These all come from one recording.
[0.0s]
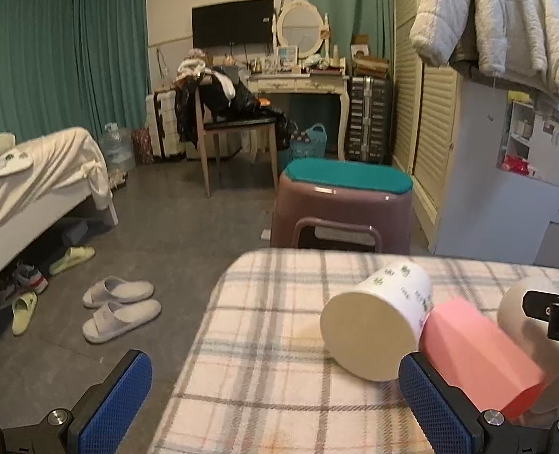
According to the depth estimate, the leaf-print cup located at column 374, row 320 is 17 cm from the camera.
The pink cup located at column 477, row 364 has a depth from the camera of 14 cm.
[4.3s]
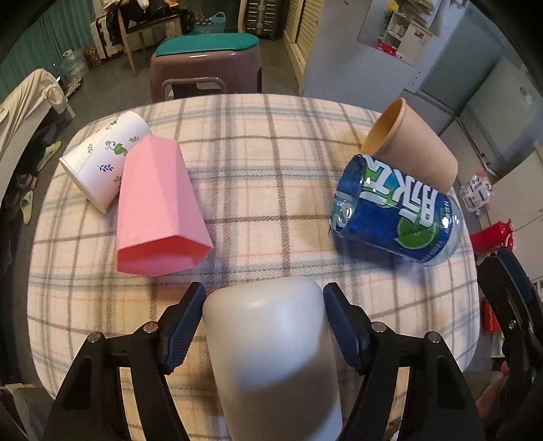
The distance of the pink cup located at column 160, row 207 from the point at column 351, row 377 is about 19 cm.
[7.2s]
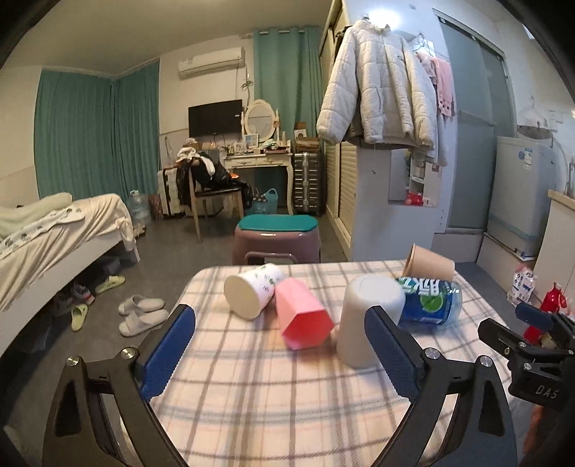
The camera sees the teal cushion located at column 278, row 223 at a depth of 86 cm.
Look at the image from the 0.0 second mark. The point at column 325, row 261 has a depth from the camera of 32 cm.
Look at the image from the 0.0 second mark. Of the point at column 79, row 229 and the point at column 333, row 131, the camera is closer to the point at column 79, row 229.
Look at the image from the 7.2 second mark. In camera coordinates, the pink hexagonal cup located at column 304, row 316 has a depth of 25 cm.
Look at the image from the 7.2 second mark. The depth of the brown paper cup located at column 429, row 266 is 31 cm.
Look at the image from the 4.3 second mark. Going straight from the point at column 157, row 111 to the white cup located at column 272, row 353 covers 28 cm.
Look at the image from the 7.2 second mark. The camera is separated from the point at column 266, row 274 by 33 cm.
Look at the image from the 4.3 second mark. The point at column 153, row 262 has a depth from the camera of 12 cm.
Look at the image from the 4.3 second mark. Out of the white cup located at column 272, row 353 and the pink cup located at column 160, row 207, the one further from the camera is the pink cup.
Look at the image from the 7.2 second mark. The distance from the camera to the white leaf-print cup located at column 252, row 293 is 30 cm.
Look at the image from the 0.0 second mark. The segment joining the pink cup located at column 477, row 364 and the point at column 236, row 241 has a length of 127 cm.
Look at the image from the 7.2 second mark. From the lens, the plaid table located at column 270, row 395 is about 20 cm away.
